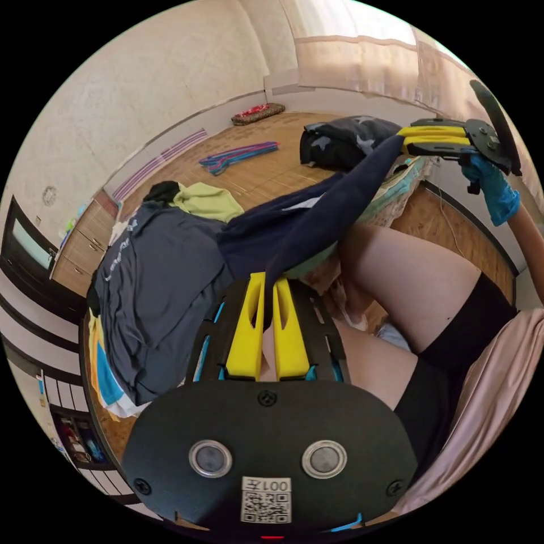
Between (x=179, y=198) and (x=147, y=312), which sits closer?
(x=147, y=312)

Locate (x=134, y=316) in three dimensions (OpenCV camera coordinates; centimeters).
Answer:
(-29.6, 8.6, 25.1)

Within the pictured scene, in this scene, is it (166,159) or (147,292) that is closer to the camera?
(147,292)

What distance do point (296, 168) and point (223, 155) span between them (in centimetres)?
48.8

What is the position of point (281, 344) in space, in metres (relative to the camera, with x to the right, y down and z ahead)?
(0.003, 0.033, 0.073)

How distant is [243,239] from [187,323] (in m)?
0.20

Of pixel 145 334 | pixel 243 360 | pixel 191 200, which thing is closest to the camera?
pixel 243 360

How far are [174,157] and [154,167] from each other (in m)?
0.24

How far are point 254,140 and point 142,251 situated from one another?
91.9 cm

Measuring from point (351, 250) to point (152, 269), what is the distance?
44.1cm

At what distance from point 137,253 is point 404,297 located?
2.038ft

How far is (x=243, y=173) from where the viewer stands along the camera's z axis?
542mm

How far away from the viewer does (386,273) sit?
22.5 centimetres

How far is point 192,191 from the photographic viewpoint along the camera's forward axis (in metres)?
0.45

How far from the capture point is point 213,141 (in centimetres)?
111.5

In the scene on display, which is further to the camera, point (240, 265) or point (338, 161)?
point (338, 161)

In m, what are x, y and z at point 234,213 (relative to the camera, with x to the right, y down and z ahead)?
(-0.105, -0.160, 0.385)

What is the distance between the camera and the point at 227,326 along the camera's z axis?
0.257 ft

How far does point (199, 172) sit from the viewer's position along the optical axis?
0.70m

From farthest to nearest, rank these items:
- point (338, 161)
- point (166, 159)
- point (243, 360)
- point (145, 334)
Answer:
point (166, 159)
point (338, 161)
point (145, 334)
point (243, 360)

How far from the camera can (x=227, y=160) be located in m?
0.61

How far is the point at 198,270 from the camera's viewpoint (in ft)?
1.02

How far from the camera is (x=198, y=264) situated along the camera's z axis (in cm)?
31.9
